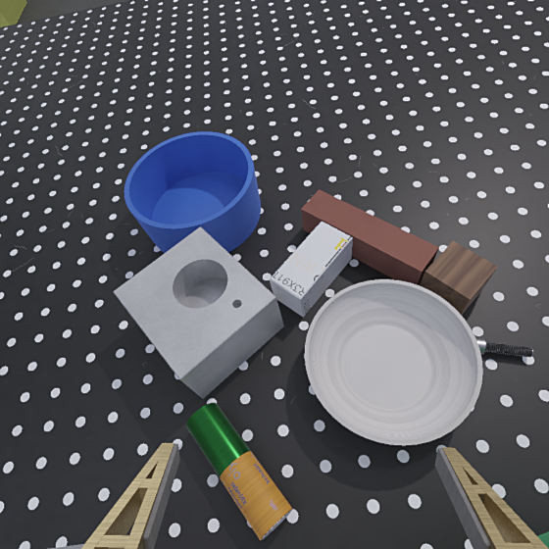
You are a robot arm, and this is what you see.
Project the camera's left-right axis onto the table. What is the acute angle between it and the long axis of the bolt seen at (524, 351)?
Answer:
about 11 deg
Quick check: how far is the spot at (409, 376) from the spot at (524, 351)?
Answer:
about 6.7 cm
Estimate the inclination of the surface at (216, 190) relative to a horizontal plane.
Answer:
about 0 deg
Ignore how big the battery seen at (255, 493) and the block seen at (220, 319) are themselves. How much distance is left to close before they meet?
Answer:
about 1.0 cm
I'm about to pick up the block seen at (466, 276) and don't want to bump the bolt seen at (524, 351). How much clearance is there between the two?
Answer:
about 1.5 cm
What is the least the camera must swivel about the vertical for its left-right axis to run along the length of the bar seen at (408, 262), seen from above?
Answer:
about 39 deg
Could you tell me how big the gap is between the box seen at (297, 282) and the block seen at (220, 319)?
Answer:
about 1.0 cm
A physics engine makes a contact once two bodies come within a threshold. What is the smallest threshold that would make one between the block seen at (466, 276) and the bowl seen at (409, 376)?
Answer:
about 0.7 cm
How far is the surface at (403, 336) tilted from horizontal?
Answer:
about 1 deg
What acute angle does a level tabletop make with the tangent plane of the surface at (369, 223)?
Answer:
about 0 deg
